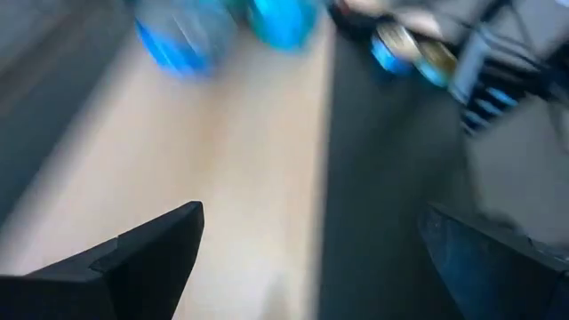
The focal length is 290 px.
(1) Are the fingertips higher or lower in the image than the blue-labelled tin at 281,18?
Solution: lower
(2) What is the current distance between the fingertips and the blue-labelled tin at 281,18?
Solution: 27.0 centimeters
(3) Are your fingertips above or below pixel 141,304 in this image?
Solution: above
